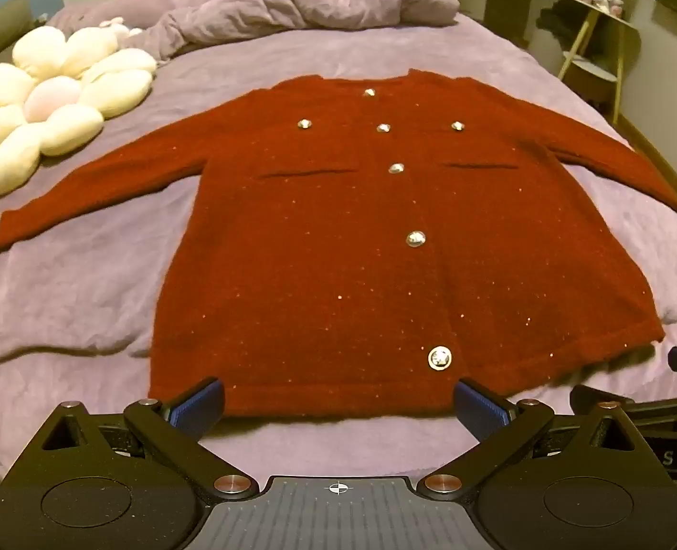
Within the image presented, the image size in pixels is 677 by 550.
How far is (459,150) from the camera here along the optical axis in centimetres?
42.2

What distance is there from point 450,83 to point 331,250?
1.428ft

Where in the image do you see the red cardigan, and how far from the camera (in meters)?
(384, 246), 0.320 meters

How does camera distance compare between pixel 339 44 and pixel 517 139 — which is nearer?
pixel 517 139

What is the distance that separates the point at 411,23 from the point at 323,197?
918 millimetres

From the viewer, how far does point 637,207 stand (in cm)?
36.9

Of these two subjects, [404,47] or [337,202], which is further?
[404,47]

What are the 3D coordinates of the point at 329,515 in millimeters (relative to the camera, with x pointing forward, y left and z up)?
(52, 2, -42)

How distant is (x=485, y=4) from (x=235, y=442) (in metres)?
4.367

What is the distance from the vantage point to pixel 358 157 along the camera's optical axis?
1.356 feet

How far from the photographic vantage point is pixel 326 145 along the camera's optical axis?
1.410 ft

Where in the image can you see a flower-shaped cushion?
[45, 108]

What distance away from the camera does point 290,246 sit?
0.326 meters

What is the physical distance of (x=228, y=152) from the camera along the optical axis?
0.415 metres

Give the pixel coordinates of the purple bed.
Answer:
(74, 313)

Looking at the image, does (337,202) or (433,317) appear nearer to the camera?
(433,317)

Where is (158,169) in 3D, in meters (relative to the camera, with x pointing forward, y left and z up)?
(0.438, 0.249, 0.150)

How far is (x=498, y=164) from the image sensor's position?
0.401m

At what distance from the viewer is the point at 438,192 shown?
36.8 centimetres

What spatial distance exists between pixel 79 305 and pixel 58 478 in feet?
1.115
